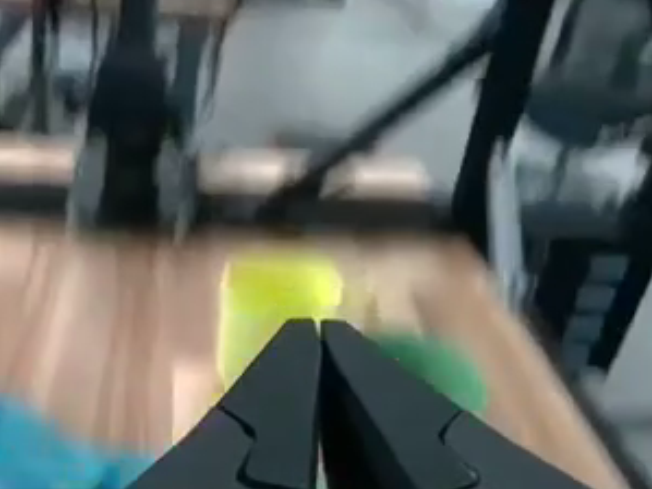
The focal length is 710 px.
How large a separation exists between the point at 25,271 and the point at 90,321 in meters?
0.096

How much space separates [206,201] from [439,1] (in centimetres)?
466.0

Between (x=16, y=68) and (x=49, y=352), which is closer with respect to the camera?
(x=49, y=352)

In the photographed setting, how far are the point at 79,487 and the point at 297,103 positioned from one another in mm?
3024

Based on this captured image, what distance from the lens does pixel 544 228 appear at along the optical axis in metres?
0.801

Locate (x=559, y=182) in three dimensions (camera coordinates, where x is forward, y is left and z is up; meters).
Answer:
(2.743, -0.872, 0.236)

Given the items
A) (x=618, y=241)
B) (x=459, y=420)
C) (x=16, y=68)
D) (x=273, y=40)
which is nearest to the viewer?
(x=459, y=420)

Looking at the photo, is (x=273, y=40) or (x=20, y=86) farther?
(x=273, y=40)

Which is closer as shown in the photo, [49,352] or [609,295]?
[49,352]

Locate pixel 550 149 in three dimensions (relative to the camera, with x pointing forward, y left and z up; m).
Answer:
(2.859, -0.876, 0.375)

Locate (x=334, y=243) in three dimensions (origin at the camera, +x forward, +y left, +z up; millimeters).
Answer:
(740, -7, 1)

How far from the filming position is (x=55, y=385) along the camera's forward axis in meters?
0.505

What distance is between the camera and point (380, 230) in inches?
30.57

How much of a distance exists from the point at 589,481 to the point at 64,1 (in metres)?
1.477

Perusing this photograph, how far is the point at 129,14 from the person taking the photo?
0.609 metres

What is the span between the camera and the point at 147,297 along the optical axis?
61.2 cm

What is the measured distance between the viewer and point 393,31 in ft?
15.289

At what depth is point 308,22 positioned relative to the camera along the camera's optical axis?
4557mm

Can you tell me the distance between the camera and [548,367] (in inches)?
24.39

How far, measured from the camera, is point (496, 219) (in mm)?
734

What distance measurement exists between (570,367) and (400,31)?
14.179 ft

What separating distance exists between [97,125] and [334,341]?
0.620 metres

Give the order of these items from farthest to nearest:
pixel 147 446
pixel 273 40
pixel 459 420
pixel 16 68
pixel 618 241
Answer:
pixel 273 40, pixel 16 68, pixel 618 241, pixel 147 446, pixel 459 420
